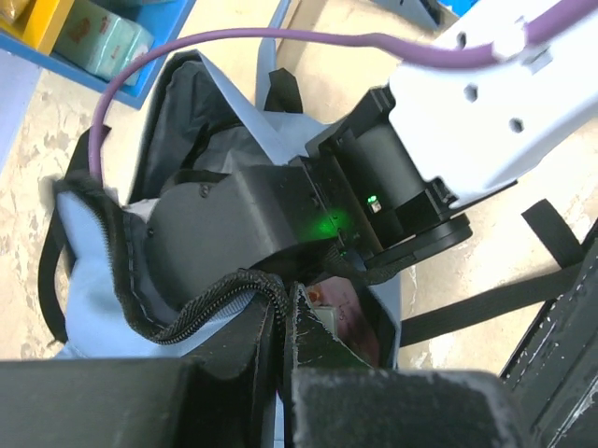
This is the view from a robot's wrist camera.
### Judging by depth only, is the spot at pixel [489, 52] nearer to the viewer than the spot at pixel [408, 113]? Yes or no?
Yes

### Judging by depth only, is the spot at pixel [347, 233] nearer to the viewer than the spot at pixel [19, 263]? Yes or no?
Yes

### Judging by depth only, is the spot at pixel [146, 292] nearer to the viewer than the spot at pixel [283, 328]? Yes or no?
No

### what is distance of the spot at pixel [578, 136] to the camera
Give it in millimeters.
Around 338 millimetres

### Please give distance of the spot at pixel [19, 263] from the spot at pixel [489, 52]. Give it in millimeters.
Around 643 millimetres

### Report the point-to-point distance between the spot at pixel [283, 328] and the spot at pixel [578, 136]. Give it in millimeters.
Around 375 millimetres

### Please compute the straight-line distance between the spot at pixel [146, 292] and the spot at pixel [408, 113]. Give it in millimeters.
Around 132 millimetres

